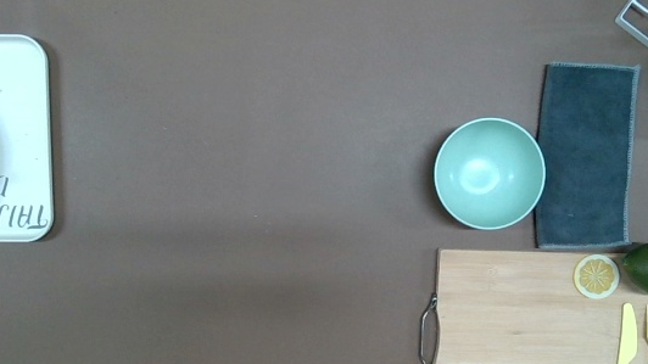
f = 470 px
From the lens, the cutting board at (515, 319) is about 61.0 centimetres away.
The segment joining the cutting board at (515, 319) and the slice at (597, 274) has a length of 12.0 centimetres.
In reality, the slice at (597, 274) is 6.0 centimetres wide.
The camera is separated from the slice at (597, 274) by 60.5 centimetres.
